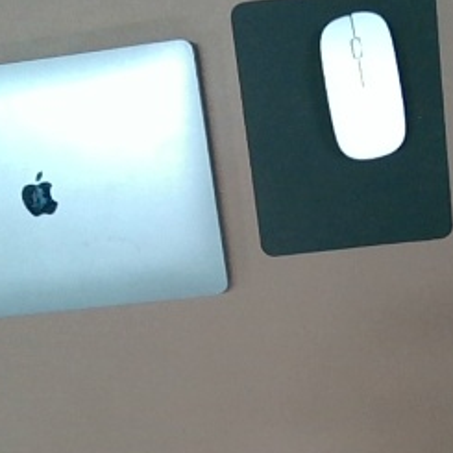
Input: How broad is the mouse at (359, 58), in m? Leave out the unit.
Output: 0.06
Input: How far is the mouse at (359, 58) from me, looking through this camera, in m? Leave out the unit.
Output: 0.56
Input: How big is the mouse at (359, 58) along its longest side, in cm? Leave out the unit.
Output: 11
